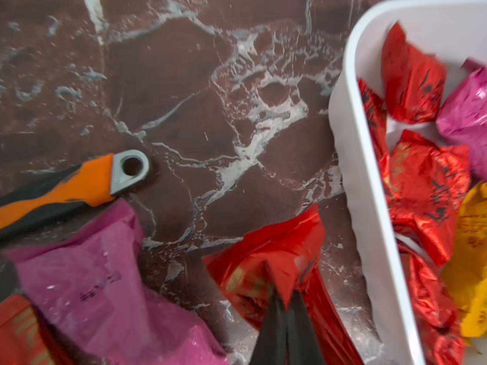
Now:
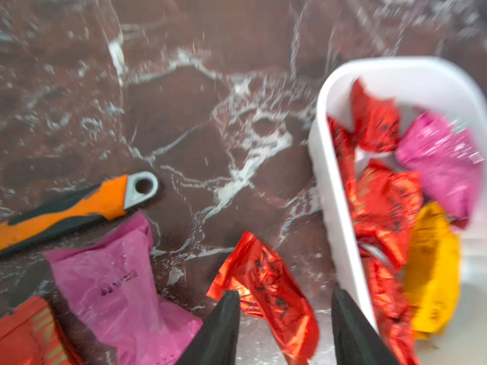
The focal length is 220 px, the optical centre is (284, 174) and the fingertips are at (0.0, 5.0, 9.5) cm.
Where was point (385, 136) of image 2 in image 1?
[425, 101]
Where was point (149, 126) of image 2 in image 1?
[137, 95]
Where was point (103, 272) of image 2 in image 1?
[80, 273]
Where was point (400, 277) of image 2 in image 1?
[439, 272]
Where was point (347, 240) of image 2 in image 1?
[384, 232]
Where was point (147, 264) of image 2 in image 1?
[133, 263]
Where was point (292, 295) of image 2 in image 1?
[312, 296]
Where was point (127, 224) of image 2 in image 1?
[108, 215]
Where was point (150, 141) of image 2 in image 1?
[138, 113]
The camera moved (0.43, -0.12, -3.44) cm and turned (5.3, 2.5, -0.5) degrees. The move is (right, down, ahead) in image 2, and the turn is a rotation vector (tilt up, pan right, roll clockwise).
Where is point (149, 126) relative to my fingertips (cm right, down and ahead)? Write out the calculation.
Same point in image 1: (137, 95)
Lens distortion: small
With the camera's turn undone = (137, 95) rotated by (-5.3, -2.5, 0.5) degrees = (128, 114)
Disparity in x = 128 - 149 = -21 px
Pixels from centre = 128 - 284 = -156 px
Depth = (focal length × move right - pixels from centre × move ahead) / disparity = (220 × 0.43 - (-156) × (-3.44)) / (-21) = (94.6 - 536.64) / (-21) = -442.04 / (-21) = 21.0 cm
Right of the camera ≈ -12.9 cm
Down from the camera ≈ -4.3 cm
From the fingertips = (right, down, depth) - fingertips = (-12.9, -4.3, 21.0) - (0.0, 5.0, 9.5) = (-12.9, -9.3, 11.5) cm
If I closed now, would that point be between the fingertips? no
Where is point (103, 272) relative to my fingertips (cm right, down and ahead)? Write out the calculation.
Same point in image 1: (80, 273)
Lens distortion: small
With the camera's turn undone = (80, 273) rotated by (-5.3, -2.5, 0.5) degrees = (49, 302)
Disparity in x = 49 - 103 = -54 px
Pixels from centre = 49 - 284 = -235 px
Depth = (focal length × move right - pixels from centre × move ahead) / disparity = (220 × 0.43 - (-235) × (-3.44)) / (-54) = (94.6 - 808.4) / (-54) = -713.8 / (-54) = 13.2 cm
Right of the camera ≈ -10.9 cm
Down from the camera ≈ 5.5 cm
From the fingertips = (right, down, depth) - fingertips = (-10.9, 5.5, 13.2) - (0.0, 5.0, 9.5) = (-10.9, 0.5, 3.7) cm
If I closed now, would that point be between the fingertips? no
